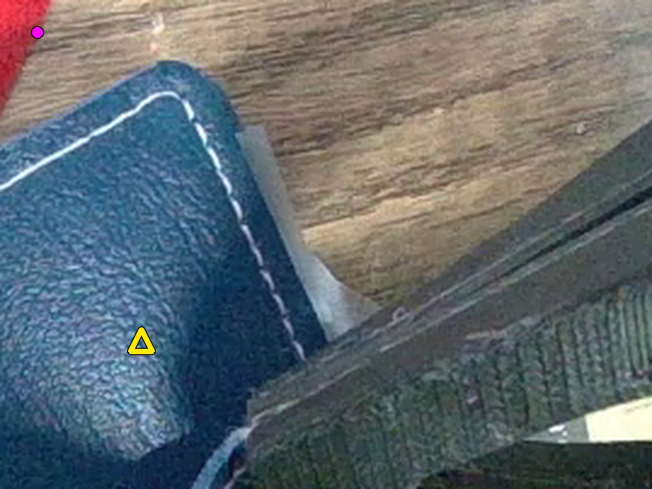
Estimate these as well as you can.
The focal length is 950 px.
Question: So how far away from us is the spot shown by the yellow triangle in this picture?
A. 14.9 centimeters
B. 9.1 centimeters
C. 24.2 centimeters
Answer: B

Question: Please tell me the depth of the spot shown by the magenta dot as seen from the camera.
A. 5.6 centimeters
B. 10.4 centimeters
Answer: B

